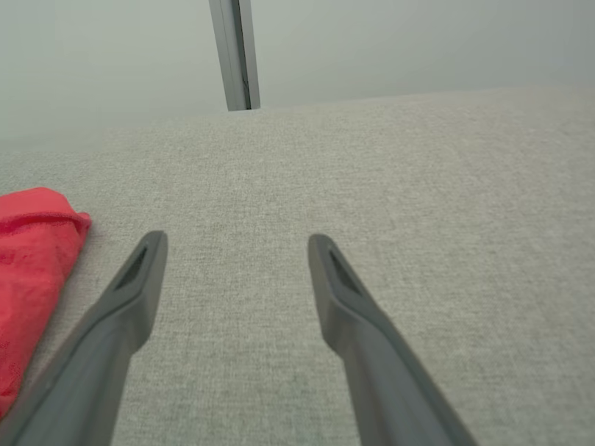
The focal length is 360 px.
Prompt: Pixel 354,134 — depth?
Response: It's about 12.2 in away.

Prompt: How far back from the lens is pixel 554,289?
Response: 7.2 in or so.

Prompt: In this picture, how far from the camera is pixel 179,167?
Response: 11.0 in.

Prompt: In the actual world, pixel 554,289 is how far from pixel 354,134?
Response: About 7.1 in.

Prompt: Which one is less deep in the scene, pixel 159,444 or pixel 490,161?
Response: It looks like pixel 159,444 is nearer.

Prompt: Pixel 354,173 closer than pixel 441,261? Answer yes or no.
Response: No

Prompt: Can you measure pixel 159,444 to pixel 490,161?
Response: ~10.3 in

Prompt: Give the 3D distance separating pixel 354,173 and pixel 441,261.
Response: Around 3.6 in.

